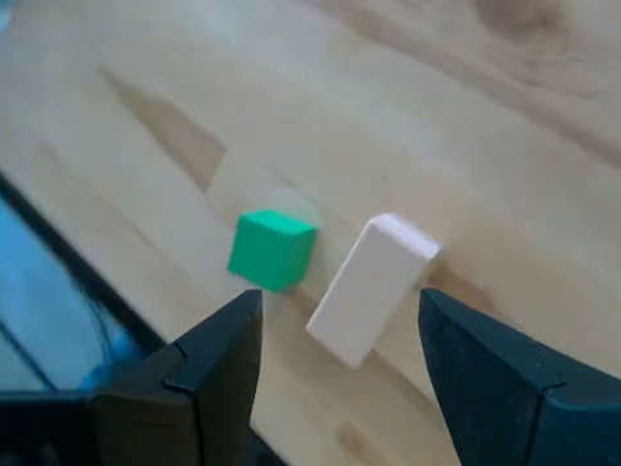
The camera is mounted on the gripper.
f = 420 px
Does the plain wood block located at [393, 253] fall outside a 0.4 inches band around the gripper's pointing axis? (Note: this means strictly more than that distance away.)
Yes or no? -> yes
Getting the green cube located at [273, 237] to the plain wood block located at [393, 253] means moving it which way on screen, right or left? -> right
